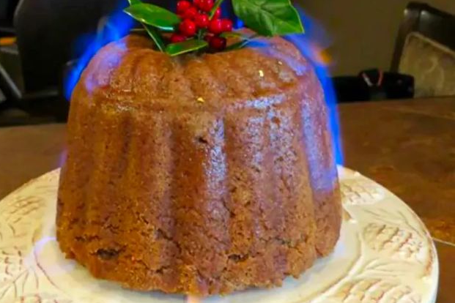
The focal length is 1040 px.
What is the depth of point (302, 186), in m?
0.656
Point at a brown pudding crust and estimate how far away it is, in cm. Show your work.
Position in the image: (197, 169)
Edge pixels: (61, 173), (333, 165)
Apparent span = sqrt((333 - 61)^2 + (173 - 165)^2) = 272 px
Real span ≈ 16.7 cm
Depth = focal length * real span / apparent span = 1040 * 16.7 / 272 = 63.9 cm
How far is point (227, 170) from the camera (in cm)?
63.0
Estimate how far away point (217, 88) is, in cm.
62.6
